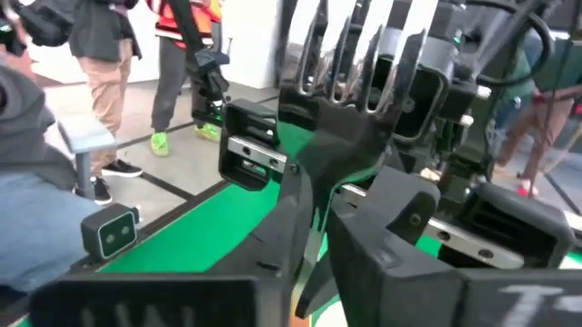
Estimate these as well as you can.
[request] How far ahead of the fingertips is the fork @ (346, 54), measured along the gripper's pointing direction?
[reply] approximately 1.1 centimeters
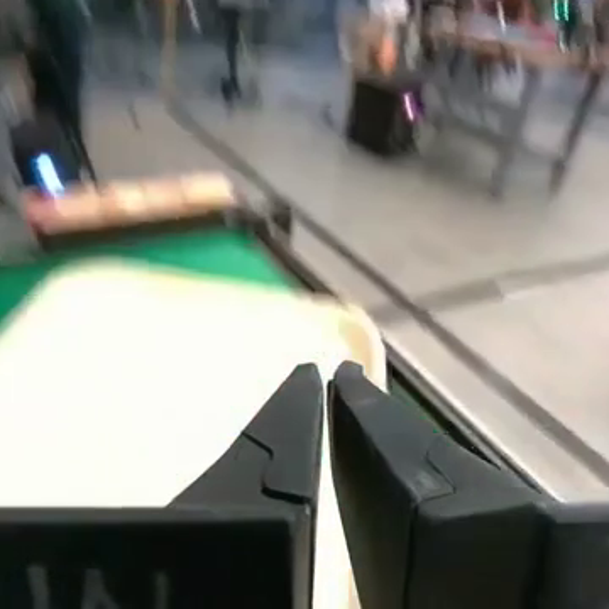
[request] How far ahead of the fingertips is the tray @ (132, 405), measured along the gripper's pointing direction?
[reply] approximately 29.8 centimeters
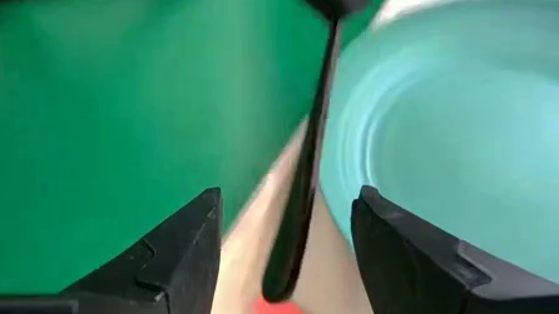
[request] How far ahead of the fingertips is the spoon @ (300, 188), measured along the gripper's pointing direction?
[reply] approximately 12.2 centimeters
